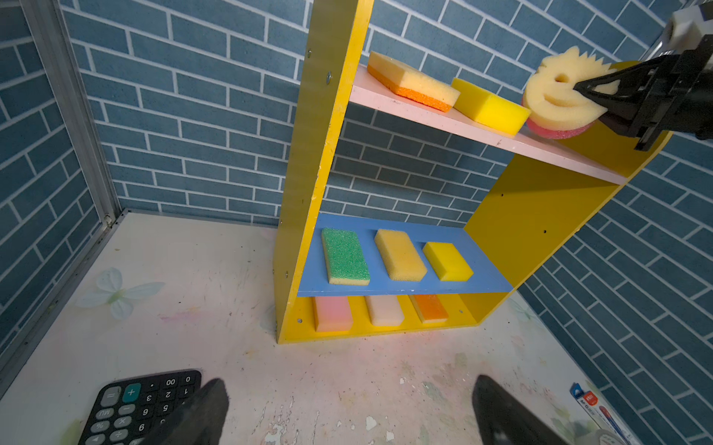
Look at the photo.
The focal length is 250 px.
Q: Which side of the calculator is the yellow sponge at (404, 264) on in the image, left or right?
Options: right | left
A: right
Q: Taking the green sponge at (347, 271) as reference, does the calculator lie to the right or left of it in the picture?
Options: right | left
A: left
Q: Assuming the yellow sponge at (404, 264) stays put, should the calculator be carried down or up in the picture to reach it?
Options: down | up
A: up
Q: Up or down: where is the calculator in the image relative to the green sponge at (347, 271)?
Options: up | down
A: down
